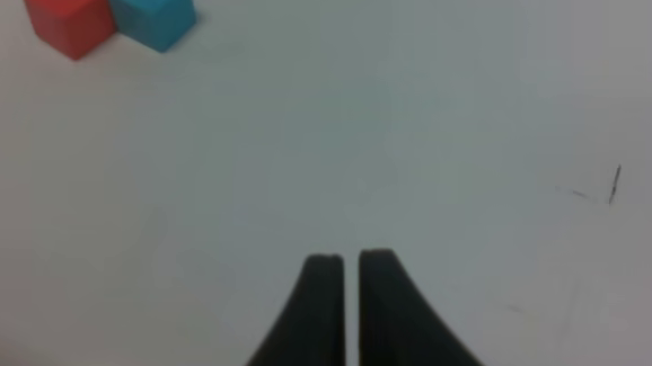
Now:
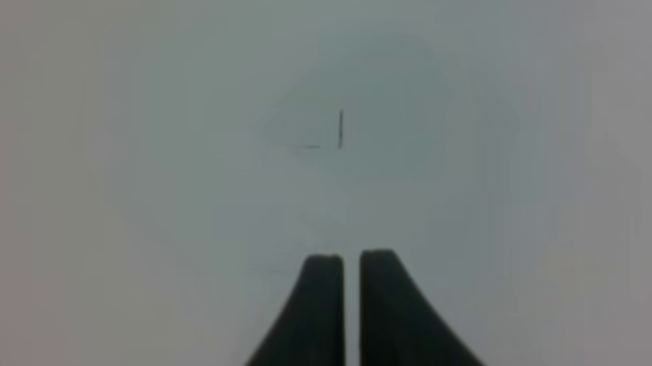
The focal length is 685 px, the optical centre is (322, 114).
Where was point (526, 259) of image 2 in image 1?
out of view
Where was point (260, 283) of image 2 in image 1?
[492, 312]
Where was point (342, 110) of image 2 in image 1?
[620, 166]
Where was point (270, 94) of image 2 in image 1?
[545, 126]
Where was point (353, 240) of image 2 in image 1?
[602, 305]
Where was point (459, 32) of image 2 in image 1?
out of view
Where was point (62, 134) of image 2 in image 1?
[341, 110]
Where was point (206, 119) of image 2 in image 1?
[475, 134]
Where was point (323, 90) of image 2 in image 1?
[604, 138]
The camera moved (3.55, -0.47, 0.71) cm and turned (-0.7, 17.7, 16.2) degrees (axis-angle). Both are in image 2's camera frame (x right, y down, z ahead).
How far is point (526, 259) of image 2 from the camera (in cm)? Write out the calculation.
In image 1: out of view, so can't triangulate
Depth: about 40.8 cm
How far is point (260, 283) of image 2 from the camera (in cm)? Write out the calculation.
In image 1: (492, 312)
Lens distortion: small
Without the rotation = (492, 312) rotated by (0.7, -17.7, -16.2) degrees = (325, 272)
Parallax in x = 325 - 260 = 65 px
Pixels from centre = 325 - 322 = 3 px
Depth = (focal length * move right - pixels from centre * move ahead) / parallax = (685 * 3.55 - 3 * 0.71) / 65 = (2431.75 - 2.13) / 65 = 2429.62 / 65 = 37.4 cm
